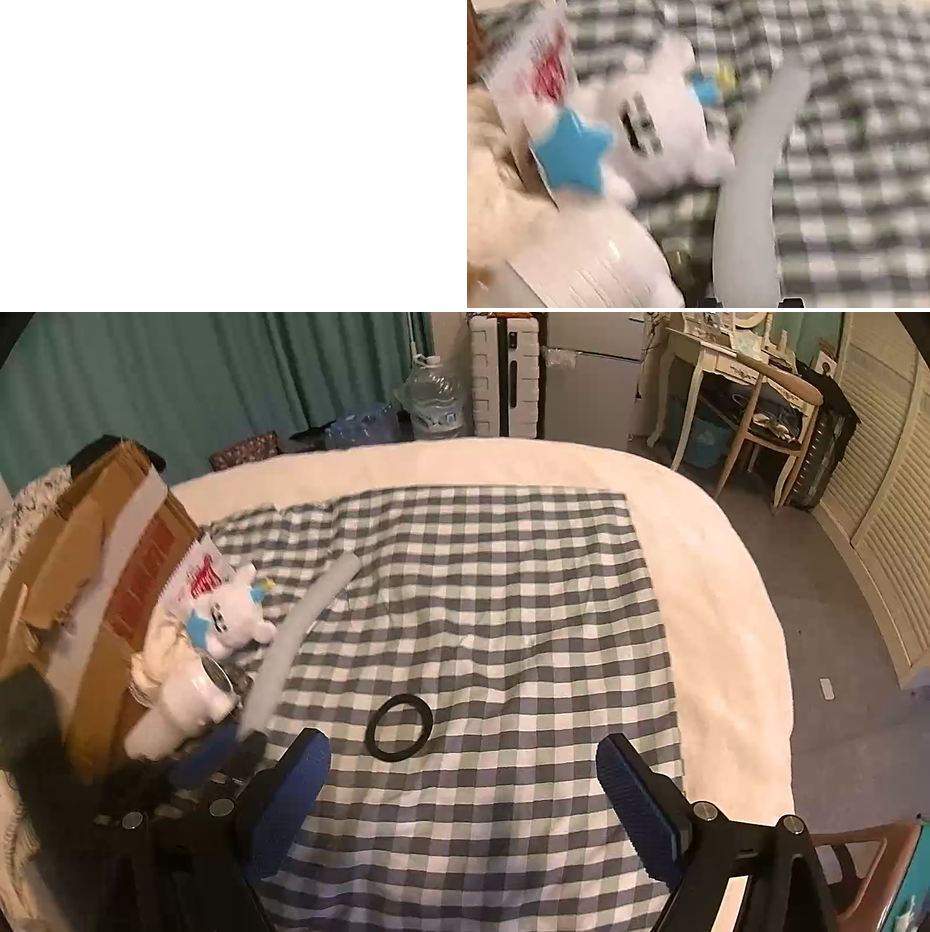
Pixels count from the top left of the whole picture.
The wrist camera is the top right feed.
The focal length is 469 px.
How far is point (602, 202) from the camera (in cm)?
13.5
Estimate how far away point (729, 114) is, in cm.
21.5
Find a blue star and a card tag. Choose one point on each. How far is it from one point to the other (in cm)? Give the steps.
Blue star: pixel (571, 150), depth ≈ 14.1 cm
Card tag: pixel (537, 63), depth ≈ 15.3 cm
Gap across the image ≈ 3.9 cm
Depth gap = 15.3 - 14.1 = 1.2 cm
Total distance = √(gap across the image² + depth gap²) = √(3.9² + 1.2²) = 4.1 cm
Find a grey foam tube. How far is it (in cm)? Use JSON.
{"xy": [757, 177], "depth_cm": 17.8}
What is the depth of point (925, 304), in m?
0.163
